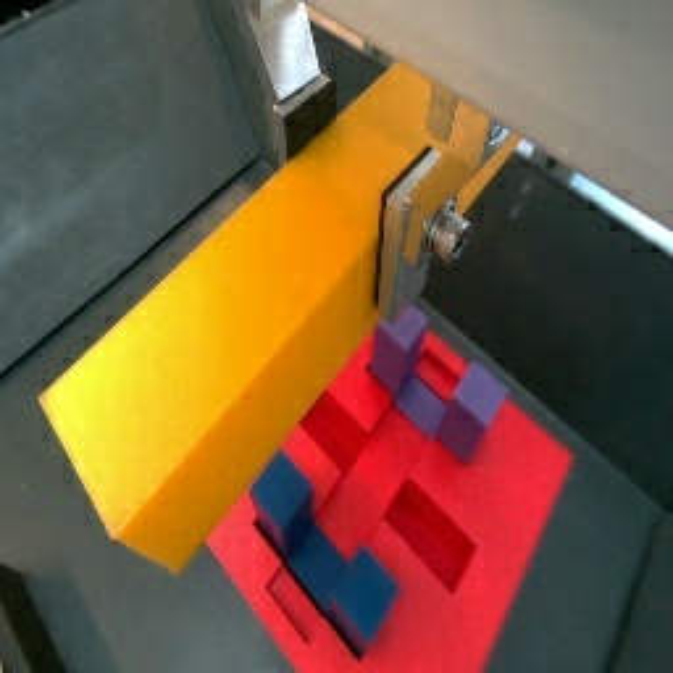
Which one's nearer, the point at column 95, row 124 or the point at column 395, row 432? Reply in plain English.
Answer:
The point at column 395, row 432, I think.
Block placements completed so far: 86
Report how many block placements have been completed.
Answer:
86 placements
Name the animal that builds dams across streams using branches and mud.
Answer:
The beaver
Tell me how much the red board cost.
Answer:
I can't tell the red board's price from a photo.
Find the difference in distance from the camera, the point at column 308, row 464 versus the point at column 258, row 500. Reply in plain English.
Answer:
My estimate is 2.7 in.
What depth does the camera see the point at column 156, row 566 at? Reply in plain English.
Answer:
13.4 in from the camera.
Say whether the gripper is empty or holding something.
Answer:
The gripper is holding a long yellow block.
Let me know the depth of the point at column 251, row 316. Reply in plain English.
Answer:
About 4.0 in.
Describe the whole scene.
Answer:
A metal gripper holds a long yellow block above a red board with rectangular recesses. Blue and purple U-shaped pieces sit in the board, and dark grey panels surround the work area.
